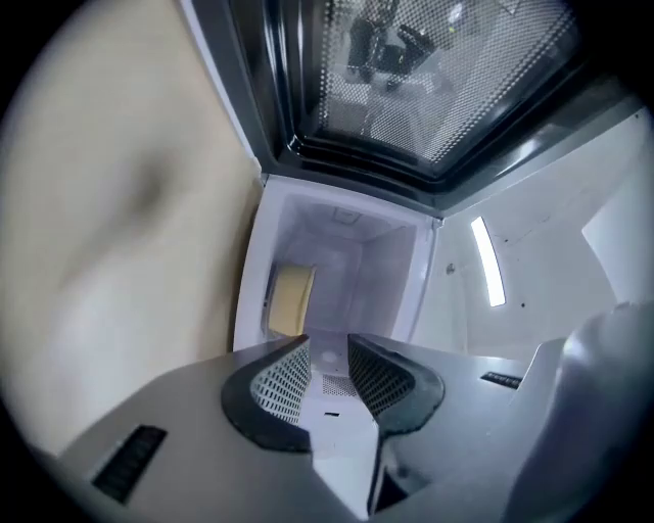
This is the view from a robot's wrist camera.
(1) Taking 20 centimetres as the threshold, is the point at [336, 353] beyond it from the camera?
Solution: yes
(2) Find the distance between the point at [336, 353] and the point at [268, 281]. (Unit: cm)
Solution: 22.7
(3) From the camera's viewpoint, is the point at [244, 363] closer in than the point at [245, 214]?
Solution: yes
(4) Give me the depth of the point at [268, 281]. (Unit: cm)
Solution: 20.6
(5) What depth does the camera see the point at [242, 321] at? (Unit: cm)
Solution: 17.8
